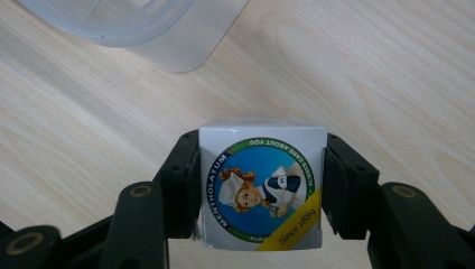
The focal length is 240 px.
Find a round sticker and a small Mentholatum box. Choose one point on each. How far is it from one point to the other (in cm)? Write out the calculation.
Round sticker: pixel (259, 181), depth ≈ 8.1 cm
Small Mentholatum box: pixel (262, 151), depth ≈ 8.0 cm
Difference across the image ≈ 1.0 cm
Depth difference = 8.1 - 8.0 = 0.1 cm
Straight-line distance = √(difference across the image² + depth difference²) = √(1.0² + 0.1²) = 1.0 cm
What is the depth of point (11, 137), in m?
0.196
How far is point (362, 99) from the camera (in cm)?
18.5
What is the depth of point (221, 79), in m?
0.187
